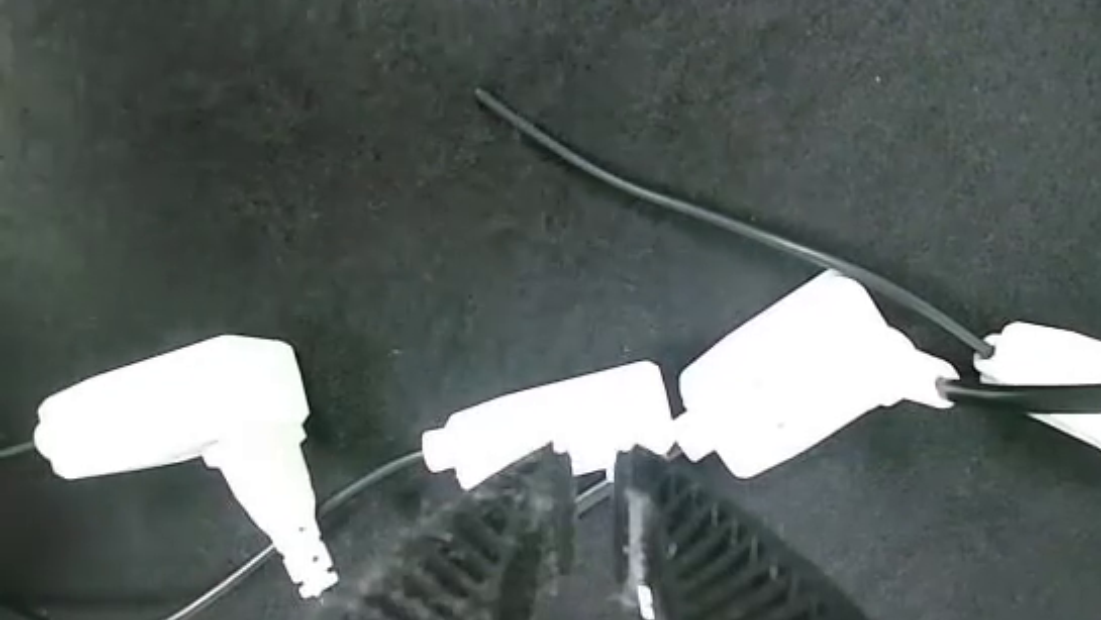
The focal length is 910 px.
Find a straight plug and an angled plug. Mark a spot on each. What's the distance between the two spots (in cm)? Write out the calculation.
Straight plug: pixel (548, 423), depth ~ 21.1 cm
Angled plug: pixel (178, 419), depth ~ 19.4 cm
Offset in the image plane ~ 7.6 cm
Depth offset = 21.1 - 19.4 = 1.7 cm
Straight-line distance = sqrt(offset in the image plane**2 + depth offset**2) = sqrt(7.6**2 + 1.7**2) = 7.8 cm
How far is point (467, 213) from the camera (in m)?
0.216
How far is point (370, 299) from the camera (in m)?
0.219
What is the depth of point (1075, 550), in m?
0.245
